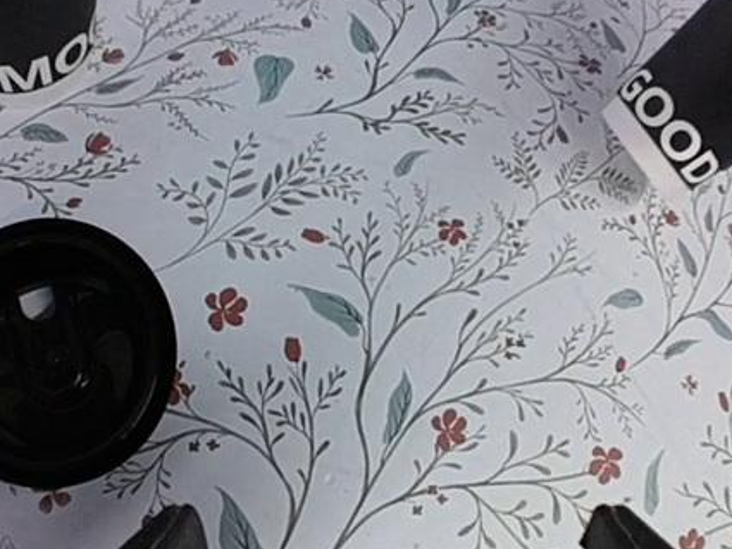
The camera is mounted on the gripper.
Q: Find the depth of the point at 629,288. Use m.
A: about 0.271 m
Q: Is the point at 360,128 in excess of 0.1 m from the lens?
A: yes
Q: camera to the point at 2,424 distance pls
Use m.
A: about 0.166 m
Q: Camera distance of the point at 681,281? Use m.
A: about 0.284 m
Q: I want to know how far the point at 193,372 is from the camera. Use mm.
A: about 203 mm
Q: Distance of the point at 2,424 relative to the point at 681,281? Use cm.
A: about 31.6 cm
